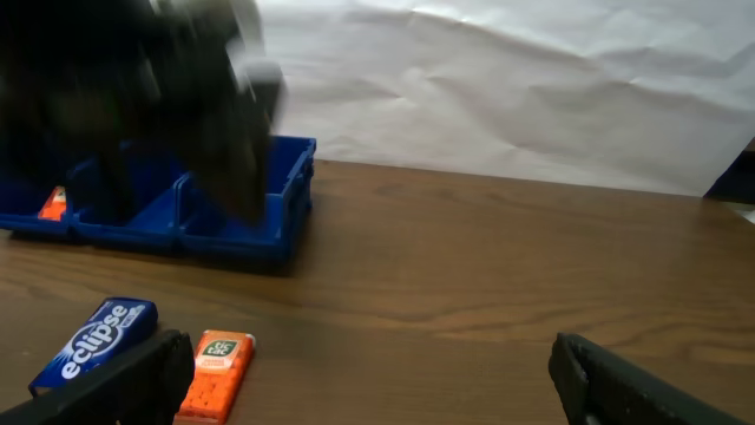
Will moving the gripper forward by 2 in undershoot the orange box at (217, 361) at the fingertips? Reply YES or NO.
YES
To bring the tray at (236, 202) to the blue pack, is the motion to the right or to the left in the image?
Left
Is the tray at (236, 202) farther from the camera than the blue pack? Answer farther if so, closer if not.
Closer
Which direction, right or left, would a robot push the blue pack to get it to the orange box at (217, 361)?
Right
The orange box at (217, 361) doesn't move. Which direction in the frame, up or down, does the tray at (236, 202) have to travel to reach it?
Down
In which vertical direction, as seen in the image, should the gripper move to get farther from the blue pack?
Up
